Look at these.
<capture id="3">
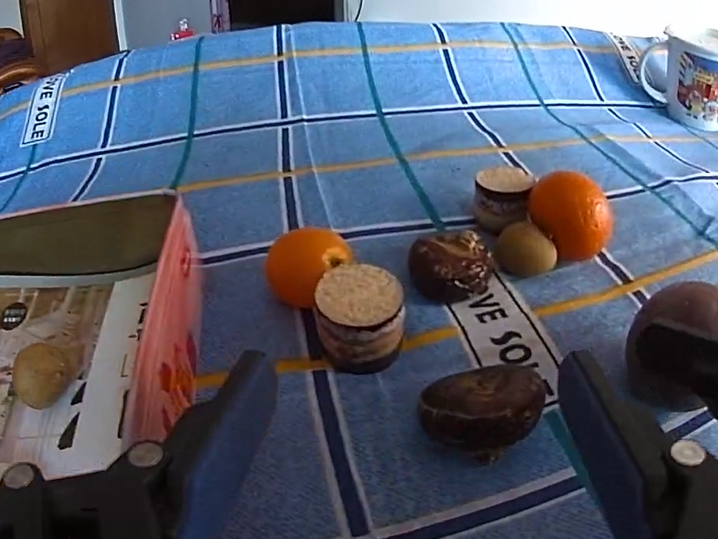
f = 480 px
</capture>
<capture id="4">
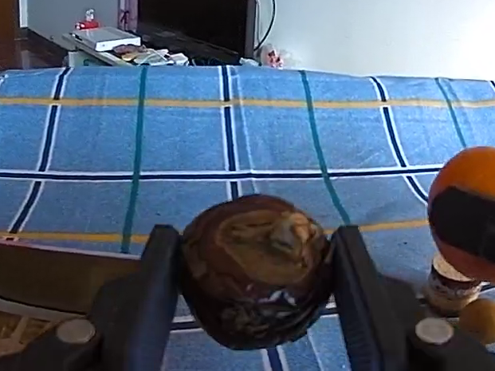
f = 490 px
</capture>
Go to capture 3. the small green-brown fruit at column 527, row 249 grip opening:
3 cm
